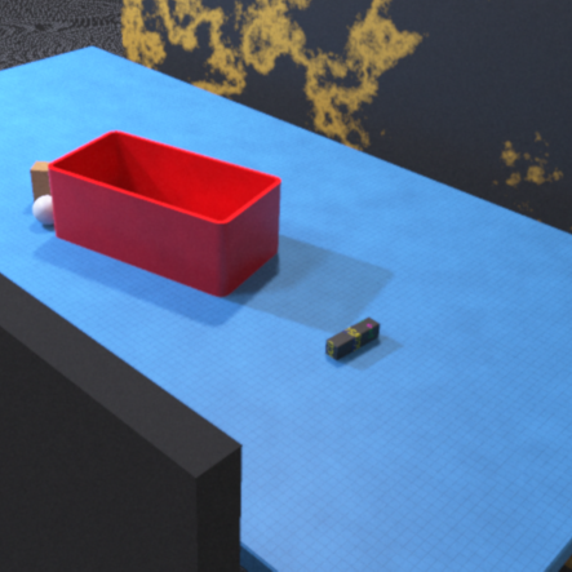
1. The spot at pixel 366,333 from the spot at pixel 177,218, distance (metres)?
0.263 m
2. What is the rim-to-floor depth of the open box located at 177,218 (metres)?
0.099 m
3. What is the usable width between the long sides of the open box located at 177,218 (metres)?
0.132 m
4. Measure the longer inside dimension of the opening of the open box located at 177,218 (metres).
0.269 m
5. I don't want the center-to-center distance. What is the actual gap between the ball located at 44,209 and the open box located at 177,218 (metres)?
0.007 m
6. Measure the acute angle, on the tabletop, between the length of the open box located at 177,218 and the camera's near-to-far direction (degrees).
62°
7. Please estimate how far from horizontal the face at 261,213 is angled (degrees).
90°
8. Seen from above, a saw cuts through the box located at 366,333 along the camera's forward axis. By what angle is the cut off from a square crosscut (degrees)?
42°
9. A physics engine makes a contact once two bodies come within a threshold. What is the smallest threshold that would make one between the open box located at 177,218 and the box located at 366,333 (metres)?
0.159 m
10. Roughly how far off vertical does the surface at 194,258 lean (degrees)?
0°
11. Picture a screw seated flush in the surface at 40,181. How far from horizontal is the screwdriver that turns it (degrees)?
0°
